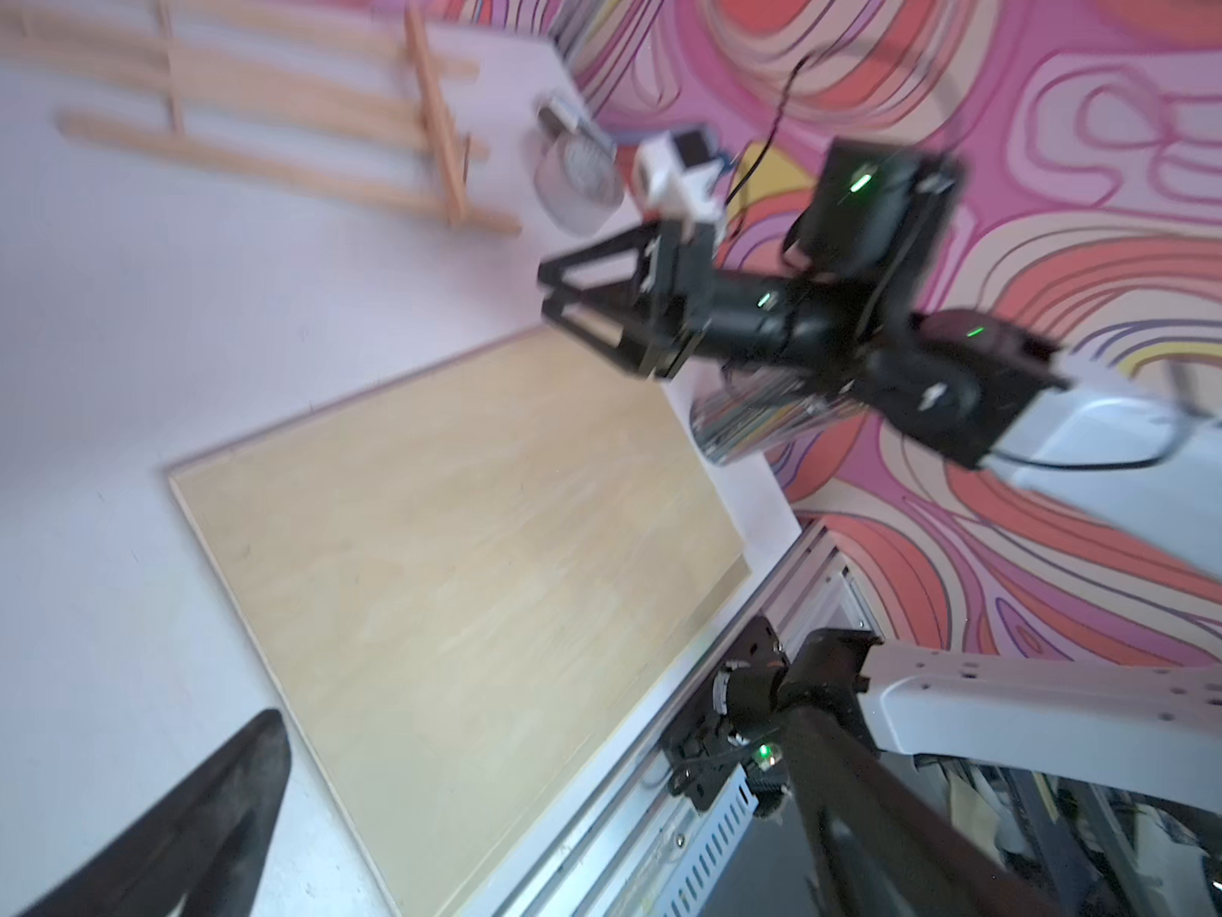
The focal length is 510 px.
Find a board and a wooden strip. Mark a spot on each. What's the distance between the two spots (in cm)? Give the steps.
Board: at (476, 545), depth ≈ 40.9 cm
Wooden strip: at (94, 128), depth ≈ 35.3 cm
Difference in the image plane ≈ 38.1 cm
Depth difference = 40.9 - 35.3 = 5.6 cm
Straight-line distance = √(difference in the image plane² + depth difference²) = √(38.1² + 5.6²) = 38.5 cm
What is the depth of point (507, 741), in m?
0.38
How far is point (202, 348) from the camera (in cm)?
35.0
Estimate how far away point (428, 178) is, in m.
0.51
